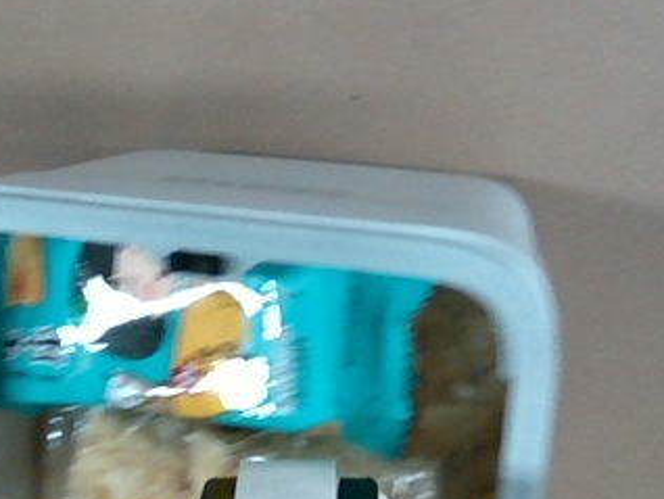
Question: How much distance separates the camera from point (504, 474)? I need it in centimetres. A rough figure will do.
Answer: 16 centimetres.

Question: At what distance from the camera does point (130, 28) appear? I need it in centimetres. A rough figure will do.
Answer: 28 centimetres, roughly.

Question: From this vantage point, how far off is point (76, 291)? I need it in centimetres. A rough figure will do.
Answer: Roughly 20 centimetres.

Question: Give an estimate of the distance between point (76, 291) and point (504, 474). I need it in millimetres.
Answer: Straight line: 109 millimetres.

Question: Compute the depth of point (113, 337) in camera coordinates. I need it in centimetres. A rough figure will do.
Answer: That's 19 centimetres.

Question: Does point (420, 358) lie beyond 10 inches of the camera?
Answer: no

